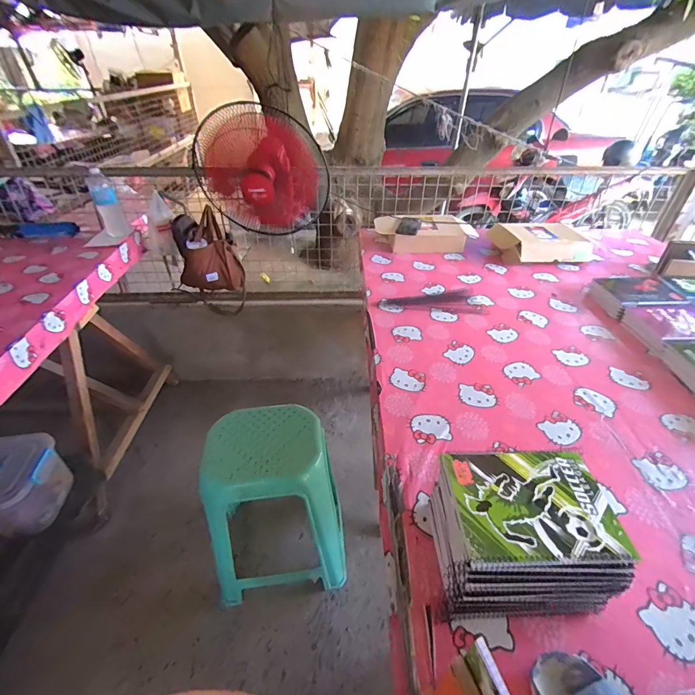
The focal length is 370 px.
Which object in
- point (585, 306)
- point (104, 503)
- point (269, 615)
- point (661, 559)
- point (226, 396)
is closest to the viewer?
point (661, 559)

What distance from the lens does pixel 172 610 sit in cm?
121.9

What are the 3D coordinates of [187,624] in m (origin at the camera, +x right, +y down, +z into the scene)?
(-0.525, 0.907, 1.203)

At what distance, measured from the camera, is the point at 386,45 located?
7.326ft

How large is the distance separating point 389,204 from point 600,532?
1464 millimetres

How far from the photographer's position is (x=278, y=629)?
1185 mm

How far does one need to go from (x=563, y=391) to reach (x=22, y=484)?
143.4 cm

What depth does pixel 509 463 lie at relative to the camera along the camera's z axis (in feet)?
1.711

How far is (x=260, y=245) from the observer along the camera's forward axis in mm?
1708

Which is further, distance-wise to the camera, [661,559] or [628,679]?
[661,559]

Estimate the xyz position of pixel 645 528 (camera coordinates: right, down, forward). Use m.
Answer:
(0.471, 0.286, 0.581)

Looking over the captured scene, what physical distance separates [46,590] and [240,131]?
1.593 metres

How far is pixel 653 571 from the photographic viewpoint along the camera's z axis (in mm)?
532

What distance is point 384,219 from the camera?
1.436 m

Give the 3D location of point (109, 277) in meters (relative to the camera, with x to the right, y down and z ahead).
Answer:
(-0.869, -0.255, 1.342)

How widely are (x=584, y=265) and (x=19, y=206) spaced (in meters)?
2.386

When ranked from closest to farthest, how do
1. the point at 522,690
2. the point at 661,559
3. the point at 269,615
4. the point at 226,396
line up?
the point at 522,690, the point at 661,559, the point at 269,615, the point at 226,396

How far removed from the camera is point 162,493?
57.27 inches

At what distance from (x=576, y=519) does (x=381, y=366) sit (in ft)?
1.627

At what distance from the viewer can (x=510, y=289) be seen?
117.3 cm

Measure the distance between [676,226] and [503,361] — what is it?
143.3 cm

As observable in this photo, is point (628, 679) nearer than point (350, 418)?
Yes

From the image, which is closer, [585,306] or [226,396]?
[585,306]
